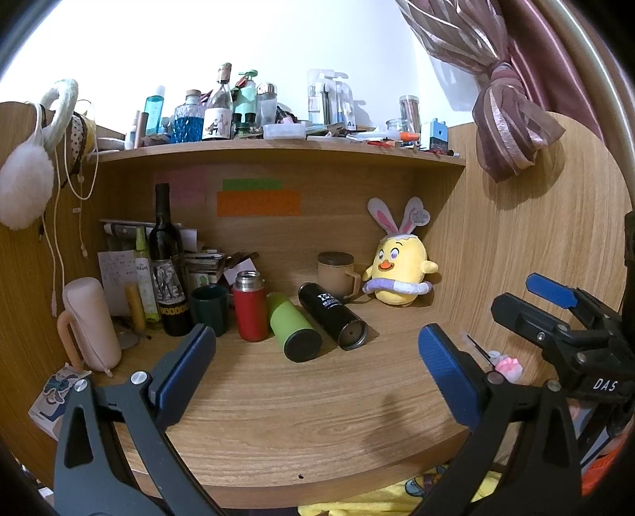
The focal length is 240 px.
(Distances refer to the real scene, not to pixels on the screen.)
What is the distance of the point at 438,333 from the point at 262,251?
548 mm

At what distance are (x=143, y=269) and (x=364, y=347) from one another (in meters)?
0.455

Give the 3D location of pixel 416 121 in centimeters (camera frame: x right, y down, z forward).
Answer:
(25.5, -35.3, 52.0)

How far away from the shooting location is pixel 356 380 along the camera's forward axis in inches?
13.36

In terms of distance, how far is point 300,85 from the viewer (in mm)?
524

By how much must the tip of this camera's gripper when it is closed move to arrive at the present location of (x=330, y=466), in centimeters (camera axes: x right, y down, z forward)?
(1.4, 19.2, 6.2)

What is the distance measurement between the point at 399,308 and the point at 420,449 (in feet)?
1.314

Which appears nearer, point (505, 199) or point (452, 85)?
point (505, 199)

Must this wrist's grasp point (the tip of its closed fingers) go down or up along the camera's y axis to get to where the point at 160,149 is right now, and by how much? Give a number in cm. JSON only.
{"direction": "up", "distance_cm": 20.9}

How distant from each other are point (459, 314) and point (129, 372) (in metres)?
0.667

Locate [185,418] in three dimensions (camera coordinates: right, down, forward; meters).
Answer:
(-0.174, 0.210, 0.234)

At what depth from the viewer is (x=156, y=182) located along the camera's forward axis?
495mm

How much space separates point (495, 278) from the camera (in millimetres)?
371

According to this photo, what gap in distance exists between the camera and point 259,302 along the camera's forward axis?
1.365ft

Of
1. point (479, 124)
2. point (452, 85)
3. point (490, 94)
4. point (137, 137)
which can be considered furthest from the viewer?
point (452, 85)

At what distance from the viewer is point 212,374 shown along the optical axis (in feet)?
1.082

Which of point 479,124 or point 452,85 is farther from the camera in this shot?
point 452,85

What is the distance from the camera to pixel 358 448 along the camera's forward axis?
21.7 centimetres

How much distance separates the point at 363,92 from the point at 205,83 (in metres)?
0.431

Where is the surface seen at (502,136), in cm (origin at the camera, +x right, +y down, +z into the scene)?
(25.9, -17.0, 23.5)

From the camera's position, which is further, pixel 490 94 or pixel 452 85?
pixel 452 85

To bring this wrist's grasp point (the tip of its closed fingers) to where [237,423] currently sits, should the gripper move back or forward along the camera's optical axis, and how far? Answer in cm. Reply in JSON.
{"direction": "forward", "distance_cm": 11.5}

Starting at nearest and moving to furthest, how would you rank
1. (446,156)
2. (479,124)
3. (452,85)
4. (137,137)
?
(479,124), (137,137), (446,156), (452,85)

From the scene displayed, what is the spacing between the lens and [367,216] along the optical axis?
64.2 centimetres

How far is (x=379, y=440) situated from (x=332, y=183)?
0.555m

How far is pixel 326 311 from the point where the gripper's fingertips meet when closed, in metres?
0.331

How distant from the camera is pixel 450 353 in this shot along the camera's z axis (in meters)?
0.082
